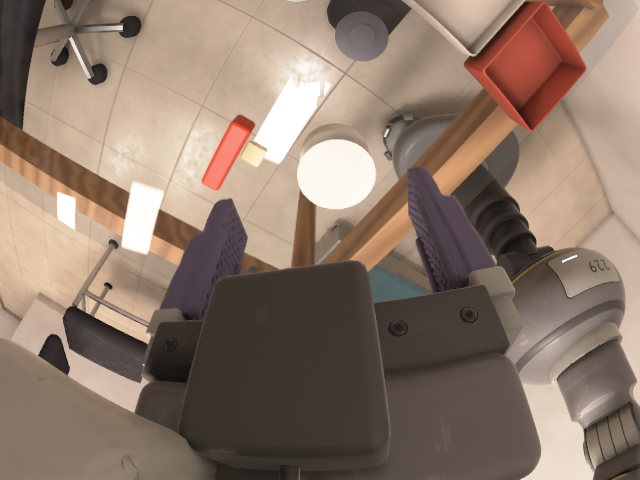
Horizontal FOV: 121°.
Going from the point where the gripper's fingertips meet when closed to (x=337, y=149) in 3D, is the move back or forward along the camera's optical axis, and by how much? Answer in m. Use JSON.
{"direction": "forward", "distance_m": 0.161}

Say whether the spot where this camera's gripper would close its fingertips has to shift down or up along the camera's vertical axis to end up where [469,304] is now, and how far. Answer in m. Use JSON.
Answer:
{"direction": "down", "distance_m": 0.035}

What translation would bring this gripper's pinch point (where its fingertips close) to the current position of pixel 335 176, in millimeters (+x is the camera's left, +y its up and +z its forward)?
(-17, 54, 182)

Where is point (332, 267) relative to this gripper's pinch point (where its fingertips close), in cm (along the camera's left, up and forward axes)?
(-0.1, -2.4, -10.2)

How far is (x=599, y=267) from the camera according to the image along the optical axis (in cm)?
36.3

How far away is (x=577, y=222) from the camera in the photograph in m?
1.384

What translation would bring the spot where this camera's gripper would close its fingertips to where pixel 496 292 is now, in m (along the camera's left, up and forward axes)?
(-0.050, -0.034, -0.080)

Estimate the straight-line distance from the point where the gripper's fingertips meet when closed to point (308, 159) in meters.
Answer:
0.184

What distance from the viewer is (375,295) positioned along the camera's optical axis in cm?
116.9

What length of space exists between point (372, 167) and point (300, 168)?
0.081 m

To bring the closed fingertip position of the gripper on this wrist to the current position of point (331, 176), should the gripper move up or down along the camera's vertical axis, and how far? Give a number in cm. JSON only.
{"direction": "up", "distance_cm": 5.4}

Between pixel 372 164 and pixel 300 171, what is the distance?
0.082 meters

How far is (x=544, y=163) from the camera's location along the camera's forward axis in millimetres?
1167

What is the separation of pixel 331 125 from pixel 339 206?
101 millimetres

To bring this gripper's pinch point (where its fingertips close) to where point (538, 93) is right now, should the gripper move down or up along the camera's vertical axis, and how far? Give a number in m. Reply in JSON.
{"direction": "up", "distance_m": 0.178}

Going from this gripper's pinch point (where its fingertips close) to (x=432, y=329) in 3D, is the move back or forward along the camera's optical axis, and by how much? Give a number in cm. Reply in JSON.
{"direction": "back", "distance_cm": 9.3}

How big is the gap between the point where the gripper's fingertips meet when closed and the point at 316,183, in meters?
0.194

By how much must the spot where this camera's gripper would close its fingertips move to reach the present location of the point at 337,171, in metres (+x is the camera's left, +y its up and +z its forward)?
(-0.019, 0.059, 0.178)

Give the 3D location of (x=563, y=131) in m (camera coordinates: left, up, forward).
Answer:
(-1.165, 0.519, 1.050)

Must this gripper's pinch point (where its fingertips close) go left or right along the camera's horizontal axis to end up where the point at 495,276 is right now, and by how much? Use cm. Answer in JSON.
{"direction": "right", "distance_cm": 5.3}
